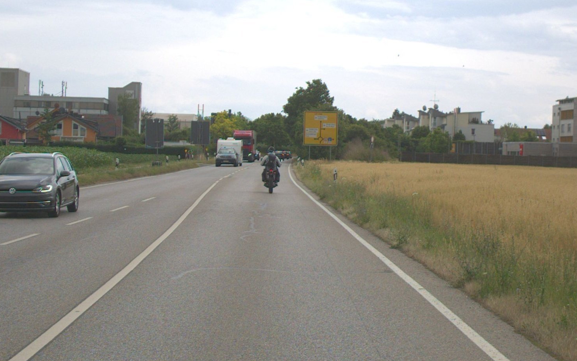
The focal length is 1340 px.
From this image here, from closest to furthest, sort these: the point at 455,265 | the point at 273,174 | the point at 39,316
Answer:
the point at 39,316, the point at 455,265, the point at 273,174

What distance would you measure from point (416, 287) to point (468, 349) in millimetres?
5163

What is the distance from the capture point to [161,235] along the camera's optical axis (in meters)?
25.3

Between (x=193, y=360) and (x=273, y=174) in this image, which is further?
(x=273, y=174)

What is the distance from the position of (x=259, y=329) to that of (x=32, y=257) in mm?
8183

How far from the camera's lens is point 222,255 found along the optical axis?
20625mm

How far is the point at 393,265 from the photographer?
19756 mm

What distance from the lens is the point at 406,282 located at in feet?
55.4

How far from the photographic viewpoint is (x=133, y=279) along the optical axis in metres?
16.5

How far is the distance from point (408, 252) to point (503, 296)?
8249 mm

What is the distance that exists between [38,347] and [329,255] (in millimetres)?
11065

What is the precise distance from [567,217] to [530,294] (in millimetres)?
8464

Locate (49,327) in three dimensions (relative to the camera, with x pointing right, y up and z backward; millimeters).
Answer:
(-2091, -1273, -11753)

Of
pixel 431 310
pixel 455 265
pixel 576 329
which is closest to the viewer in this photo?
pixel 576 329

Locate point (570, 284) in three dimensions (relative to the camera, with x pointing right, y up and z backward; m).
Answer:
(3.00, -1.10, -14.35)

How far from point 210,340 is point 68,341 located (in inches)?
46.4

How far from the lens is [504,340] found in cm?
1170

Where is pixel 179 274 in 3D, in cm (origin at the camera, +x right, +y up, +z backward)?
(-141, -121, -1748)

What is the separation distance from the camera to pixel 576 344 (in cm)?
1094

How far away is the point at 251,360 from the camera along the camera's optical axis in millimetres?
10168

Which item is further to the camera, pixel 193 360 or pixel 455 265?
pixel 455 265

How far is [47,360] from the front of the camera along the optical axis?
10.0m

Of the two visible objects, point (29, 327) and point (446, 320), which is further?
point (446, 320)
